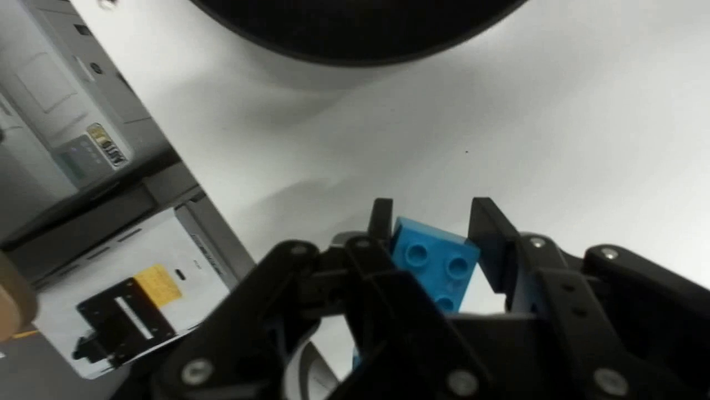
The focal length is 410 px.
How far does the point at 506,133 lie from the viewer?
214mm

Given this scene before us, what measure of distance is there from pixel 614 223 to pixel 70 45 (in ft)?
3.395

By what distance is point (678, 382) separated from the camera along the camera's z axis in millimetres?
79

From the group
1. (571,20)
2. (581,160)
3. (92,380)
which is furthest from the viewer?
(92,380)

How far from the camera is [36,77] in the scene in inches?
33.02

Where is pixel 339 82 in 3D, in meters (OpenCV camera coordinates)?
(-0.009, -0.062, 0.212)

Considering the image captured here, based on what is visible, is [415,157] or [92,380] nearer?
[415,157]

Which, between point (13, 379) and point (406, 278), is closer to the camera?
point (406, 278)

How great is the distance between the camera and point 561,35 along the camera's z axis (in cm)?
19.7

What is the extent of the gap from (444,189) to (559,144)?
0.209ft

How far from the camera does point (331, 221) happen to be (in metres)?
0.239

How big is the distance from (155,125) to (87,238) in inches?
12.20

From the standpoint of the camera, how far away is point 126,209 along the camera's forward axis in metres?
0.928

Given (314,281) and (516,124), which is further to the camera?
(516,124)

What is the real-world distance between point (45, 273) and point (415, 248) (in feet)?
2.595

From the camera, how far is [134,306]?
2.581ft

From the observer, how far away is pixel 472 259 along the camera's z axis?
0.510 feet

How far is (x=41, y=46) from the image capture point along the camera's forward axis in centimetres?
81.8

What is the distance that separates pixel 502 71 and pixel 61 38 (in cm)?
97.8

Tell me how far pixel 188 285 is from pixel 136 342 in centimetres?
18.3

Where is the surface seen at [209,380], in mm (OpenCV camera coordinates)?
(-27, 33, 75)

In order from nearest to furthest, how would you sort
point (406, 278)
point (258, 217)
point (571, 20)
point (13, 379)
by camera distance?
1. point (406, 278)
2. point (571, 20)
3. point (258, 217)
4. point (13, 379)

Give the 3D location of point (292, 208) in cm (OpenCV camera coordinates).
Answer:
(-3.8, 0.4, 23.8)
